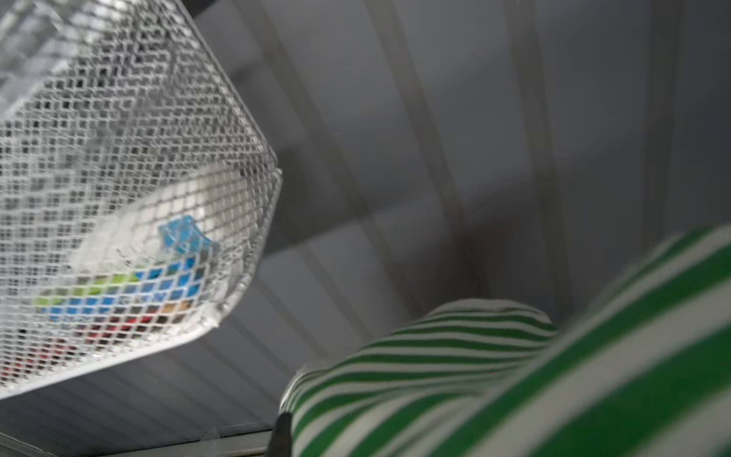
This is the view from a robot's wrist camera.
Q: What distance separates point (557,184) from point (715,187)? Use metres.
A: around 0.087 metres
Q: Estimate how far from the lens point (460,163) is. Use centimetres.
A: around 22.7 centimetres
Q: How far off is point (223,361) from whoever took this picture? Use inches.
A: around 14.4 inches
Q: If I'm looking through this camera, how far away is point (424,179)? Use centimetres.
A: around 23.2 centimetres
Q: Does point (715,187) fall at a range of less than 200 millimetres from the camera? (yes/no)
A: no
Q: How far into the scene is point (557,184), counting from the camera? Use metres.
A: around 0.238 metres
